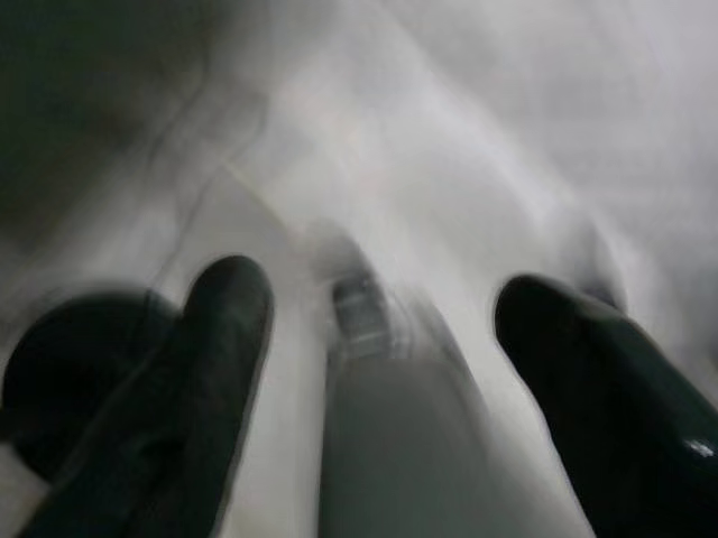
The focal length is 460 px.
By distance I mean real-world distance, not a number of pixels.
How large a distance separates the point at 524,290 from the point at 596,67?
2.056ft

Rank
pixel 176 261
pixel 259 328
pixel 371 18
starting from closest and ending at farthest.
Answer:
pixel 259 328 → pixel 371 18 → pixel 176 261

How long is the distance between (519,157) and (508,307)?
21.87 inches

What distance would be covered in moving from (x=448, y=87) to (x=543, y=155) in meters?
0.16

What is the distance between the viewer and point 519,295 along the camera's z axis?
98 mm

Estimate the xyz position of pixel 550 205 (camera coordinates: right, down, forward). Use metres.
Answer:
(0.251, -0.086, 0.613)

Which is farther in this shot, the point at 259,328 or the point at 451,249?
the point at 451,249

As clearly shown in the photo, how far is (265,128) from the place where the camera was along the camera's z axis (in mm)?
615

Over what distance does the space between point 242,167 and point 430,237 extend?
275 mm

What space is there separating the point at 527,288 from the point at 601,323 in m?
0.03

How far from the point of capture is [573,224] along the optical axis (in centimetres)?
61.6

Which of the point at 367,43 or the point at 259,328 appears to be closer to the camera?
the point at 259,328

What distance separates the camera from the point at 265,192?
2.014 feet

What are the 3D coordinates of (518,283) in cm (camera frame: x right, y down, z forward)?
(3.5, 0.3, 10.4)

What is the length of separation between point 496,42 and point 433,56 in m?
0.08

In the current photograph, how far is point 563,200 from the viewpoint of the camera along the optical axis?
61.3 cm

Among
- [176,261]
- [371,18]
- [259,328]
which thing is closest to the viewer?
[259,328]

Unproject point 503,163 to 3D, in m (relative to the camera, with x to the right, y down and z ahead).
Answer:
(0.185, -0.142, 0.605)

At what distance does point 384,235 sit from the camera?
1.979ft

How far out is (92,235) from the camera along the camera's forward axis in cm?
78.9

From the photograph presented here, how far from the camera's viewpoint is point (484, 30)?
582 millimetres

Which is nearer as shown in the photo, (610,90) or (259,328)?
(259,328)

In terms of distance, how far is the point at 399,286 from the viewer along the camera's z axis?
604 mm
